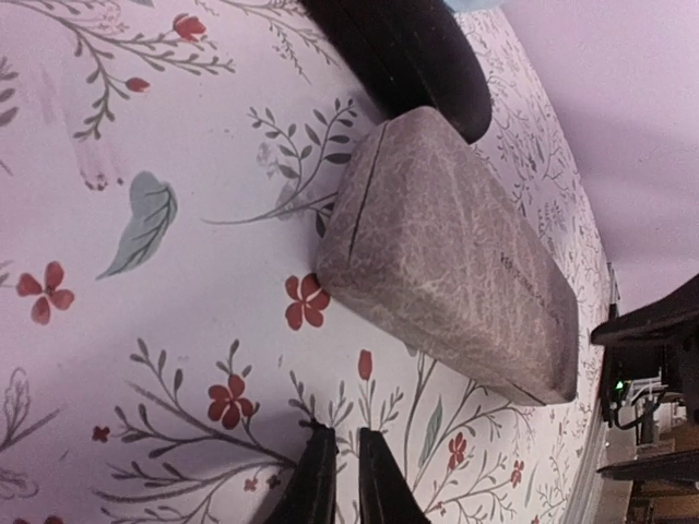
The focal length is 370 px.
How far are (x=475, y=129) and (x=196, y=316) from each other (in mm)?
130

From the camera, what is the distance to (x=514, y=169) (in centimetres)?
25.5

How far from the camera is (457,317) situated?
0.315 ft

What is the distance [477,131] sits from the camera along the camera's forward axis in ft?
0.486

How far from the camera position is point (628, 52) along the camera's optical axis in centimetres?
38.1

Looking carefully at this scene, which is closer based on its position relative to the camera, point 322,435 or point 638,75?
point 322,435

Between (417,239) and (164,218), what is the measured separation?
0.201 ft

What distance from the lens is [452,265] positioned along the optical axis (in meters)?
0.097

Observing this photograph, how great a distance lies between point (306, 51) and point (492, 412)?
0.593 ft

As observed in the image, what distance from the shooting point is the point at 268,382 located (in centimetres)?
9.1

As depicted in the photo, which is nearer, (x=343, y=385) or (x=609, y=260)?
(x=343, y=385)

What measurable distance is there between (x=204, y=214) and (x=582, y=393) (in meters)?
0.351

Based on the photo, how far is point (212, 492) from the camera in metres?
0.073

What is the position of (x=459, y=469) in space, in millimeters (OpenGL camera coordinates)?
(48, -91, -137)

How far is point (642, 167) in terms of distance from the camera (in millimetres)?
450

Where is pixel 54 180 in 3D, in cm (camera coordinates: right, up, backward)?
(-6.5, 1.7, -6.4)

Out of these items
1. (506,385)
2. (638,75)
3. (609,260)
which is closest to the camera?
(506,385)
